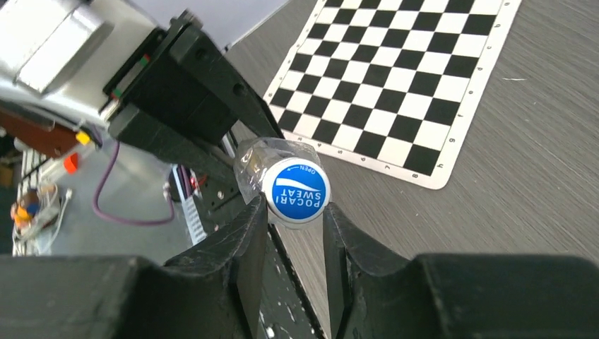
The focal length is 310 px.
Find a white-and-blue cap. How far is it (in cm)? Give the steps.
Pixel: (296, 183)
Edges: (282, 160), (312, 219)
Apparent size = √((312 − 282)² + (219 − 160)²) = 66 px
Real size ≈ 3.0 cm
Depth = focal length × real size ÷ apparent size = 310 × 3.0 ÷ 66 = 14.1 cm
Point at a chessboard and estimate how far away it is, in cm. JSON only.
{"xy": [375, 90], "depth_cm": 46.3}
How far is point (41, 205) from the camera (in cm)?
64.9
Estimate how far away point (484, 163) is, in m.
0.363
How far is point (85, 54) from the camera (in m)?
0.137
